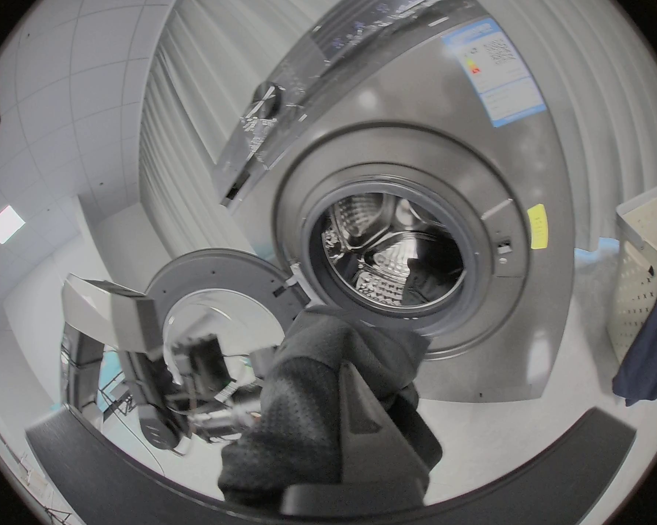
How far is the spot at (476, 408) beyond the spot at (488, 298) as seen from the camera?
about 12.0 cm
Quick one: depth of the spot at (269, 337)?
about 40.8 cm
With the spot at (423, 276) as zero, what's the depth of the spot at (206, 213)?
about 104.3 cm
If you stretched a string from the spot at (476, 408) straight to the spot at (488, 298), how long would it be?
about 38.9 cm
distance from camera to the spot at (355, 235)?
about 66.9 cm
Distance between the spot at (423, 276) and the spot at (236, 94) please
about 123.1 cm
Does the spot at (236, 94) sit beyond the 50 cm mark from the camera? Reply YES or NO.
YES
